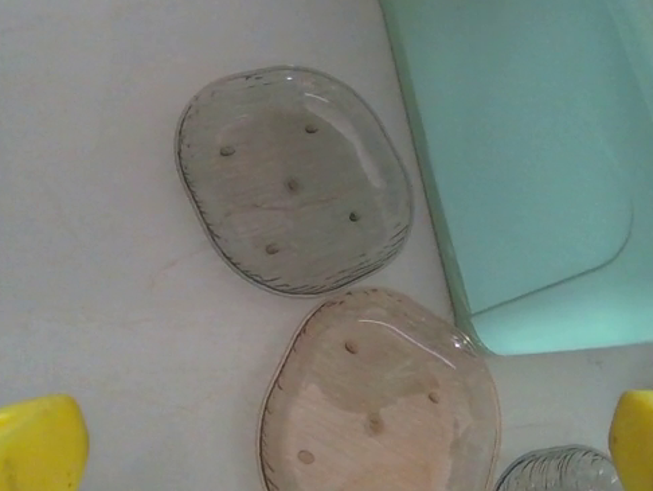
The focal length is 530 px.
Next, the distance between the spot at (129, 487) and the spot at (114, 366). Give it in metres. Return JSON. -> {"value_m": 0.055}
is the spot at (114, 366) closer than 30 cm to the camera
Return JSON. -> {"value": true}
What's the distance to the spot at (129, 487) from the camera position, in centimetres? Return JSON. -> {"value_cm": 24.5}
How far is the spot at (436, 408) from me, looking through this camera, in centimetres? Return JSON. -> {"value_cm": 32.6}
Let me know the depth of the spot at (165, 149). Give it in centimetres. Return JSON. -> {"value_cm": 30.4}
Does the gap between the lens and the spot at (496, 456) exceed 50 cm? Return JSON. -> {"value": false}
